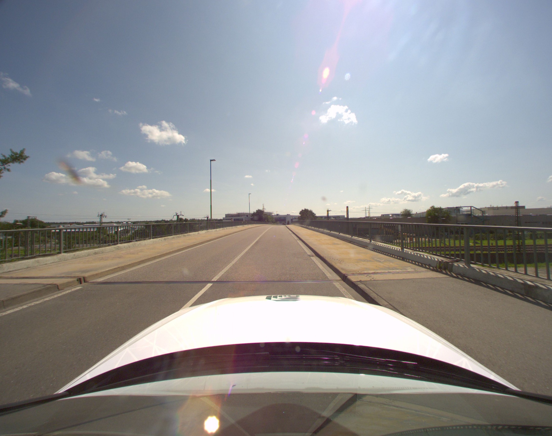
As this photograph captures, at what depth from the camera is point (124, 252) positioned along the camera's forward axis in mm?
8651

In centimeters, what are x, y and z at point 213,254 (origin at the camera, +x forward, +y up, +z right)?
(899, -161, -290)

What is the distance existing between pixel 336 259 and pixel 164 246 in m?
8.80

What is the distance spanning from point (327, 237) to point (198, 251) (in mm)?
8253

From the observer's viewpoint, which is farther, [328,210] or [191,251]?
[328,210]

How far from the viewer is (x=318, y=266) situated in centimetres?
658

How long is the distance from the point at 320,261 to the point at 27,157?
12.7 meters

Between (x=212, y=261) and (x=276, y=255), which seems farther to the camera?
(x=276, y=255)

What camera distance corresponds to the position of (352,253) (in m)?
7.84

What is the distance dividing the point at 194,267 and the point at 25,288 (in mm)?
3444

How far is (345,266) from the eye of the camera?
579 cm

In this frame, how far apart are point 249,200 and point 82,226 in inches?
1868

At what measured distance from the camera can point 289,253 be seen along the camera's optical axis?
9.21 metres

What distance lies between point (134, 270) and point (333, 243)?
8.63 metres

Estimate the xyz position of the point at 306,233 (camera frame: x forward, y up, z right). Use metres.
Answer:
(19.01, -1.50, 2.41)

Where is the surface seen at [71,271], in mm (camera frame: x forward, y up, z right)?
(5618, -1473, -5661)

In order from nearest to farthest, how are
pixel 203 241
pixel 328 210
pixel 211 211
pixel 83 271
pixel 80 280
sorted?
pixel 80 280 < pixel 83 271 < pixel 203 241 < pixel 211 211 < pixel 328 210

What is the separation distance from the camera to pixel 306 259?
773cm

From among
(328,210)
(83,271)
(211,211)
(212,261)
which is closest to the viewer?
(83,271)

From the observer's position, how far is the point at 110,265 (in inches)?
242

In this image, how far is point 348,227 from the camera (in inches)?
502

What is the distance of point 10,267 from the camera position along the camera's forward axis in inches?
224

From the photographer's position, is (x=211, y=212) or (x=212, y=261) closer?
(x=212, y=261)
